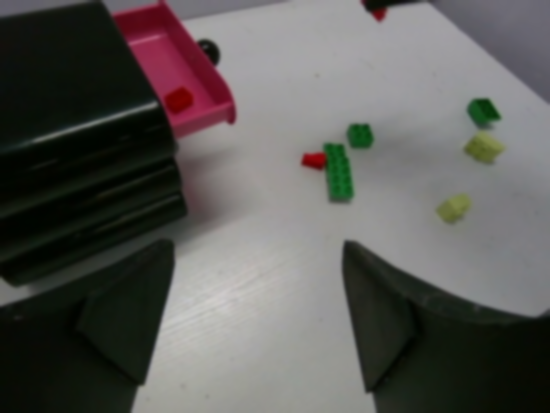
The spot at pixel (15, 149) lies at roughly 23.8 centimetres from the camera.
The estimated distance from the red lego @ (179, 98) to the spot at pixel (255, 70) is 27.9 centimetres.
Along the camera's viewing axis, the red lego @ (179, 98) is 33.9 centimetres out.
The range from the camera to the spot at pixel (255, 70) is 57.8 centimetres.
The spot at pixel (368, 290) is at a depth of 10.8 centimetres.
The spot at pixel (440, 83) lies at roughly 62.5 centimetres from the camera.
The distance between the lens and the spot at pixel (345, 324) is 38.7 centimetres.
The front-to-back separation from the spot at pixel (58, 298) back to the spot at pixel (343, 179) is 38.2 centimetres.
